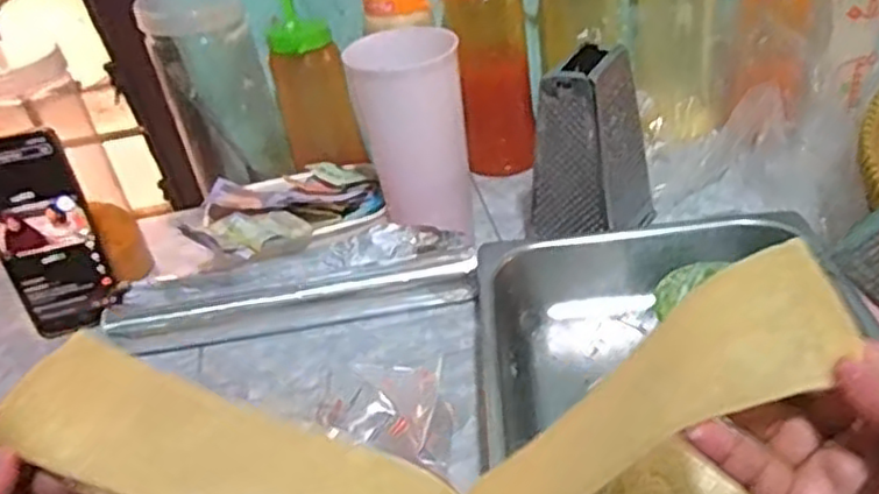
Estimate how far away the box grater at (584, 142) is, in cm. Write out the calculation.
Edge pixels: (589, 44), (589, 235)
Actual size ≈ 16.5 cm
Size in the image = 235 − 44 = 191 px
Focal length ≈ 770 px
Distance = focal length × actual size ÷ size in the image = 770 × 16.5 ÷ 191 = 66.5 cm
